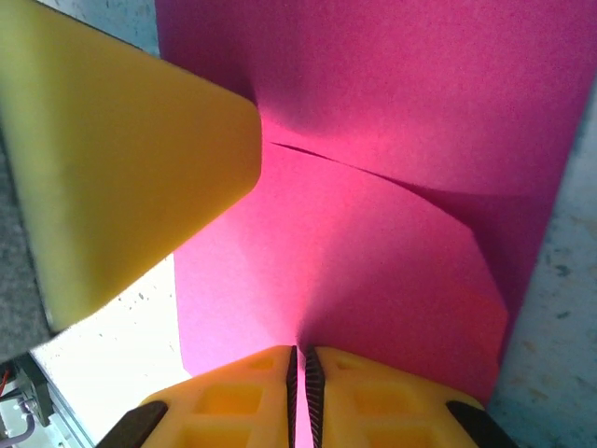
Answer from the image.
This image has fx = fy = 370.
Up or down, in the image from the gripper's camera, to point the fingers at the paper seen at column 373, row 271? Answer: Go up to aim at the paper seen at column 373, row 271.
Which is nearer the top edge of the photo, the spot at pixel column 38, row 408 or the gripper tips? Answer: The gripper tips are nearer the top of the photo than the spot at pixel column 38, row 408.
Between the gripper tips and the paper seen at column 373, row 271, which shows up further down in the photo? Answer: In the photo, the gripper tips appear further down.
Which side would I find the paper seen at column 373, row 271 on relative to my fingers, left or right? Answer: The answer is right.
